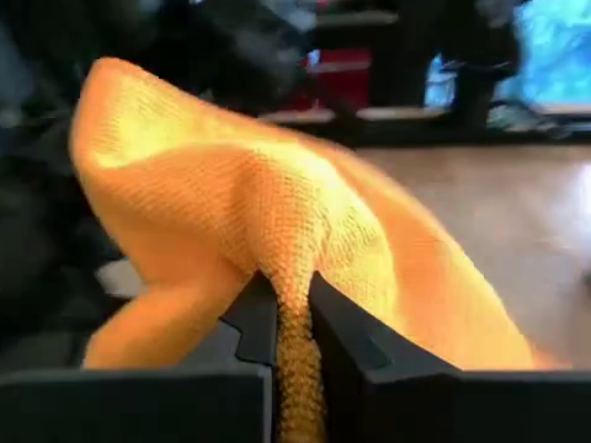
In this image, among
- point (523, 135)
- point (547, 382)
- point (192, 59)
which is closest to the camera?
point (547, 382)

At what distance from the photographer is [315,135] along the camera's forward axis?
0.56 meters

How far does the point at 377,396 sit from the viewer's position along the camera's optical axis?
50 mm

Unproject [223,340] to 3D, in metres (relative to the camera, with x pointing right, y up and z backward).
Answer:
(-0.012, -0.020, -0.066)

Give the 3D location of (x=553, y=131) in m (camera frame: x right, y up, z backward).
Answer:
(0.306, 0.108, -0.501)

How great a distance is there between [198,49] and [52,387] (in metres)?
0.21

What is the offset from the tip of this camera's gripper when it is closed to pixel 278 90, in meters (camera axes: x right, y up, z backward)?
(-0.010, 0.093, -0.115)

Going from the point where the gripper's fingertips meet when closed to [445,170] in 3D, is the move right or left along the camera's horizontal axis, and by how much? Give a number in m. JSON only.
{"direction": "right", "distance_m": 0.168}

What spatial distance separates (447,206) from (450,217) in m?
0.02

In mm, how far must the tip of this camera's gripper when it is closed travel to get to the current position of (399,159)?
425

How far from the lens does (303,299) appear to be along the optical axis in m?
0.09

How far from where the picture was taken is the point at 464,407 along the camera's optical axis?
3.6cm

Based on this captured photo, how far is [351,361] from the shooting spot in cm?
6.1

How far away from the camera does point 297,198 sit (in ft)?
0.31

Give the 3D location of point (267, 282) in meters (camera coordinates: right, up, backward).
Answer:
(-0.007, -0.015, -0.096)

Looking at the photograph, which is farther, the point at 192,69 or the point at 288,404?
the point at 192,69

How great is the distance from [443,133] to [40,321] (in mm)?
496

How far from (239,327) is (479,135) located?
515 millimetres

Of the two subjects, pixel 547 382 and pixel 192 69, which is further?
pixel 192 69

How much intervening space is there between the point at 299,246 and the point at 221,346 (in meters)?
0.03

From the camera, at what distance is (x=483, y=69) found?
0.47 metres

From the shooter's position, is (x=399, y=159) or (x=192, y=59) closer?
(x=192, y=59)

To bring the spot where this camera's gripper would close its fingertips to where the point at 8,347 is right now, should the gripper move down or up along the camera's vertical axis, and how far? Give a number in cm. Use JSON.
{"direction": "down", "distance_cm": 2.4}

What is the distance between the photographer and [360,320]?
76mm

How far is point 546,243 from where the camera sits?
0.33 metres

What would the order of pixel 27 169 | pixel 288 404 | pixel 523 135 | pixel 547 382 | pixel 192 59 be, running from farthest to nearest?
pixel 523 135
pixel 192 59
pixel 27 169
pixel 288 404
pixel 547 382

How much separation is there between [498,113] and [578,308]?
31.6cm
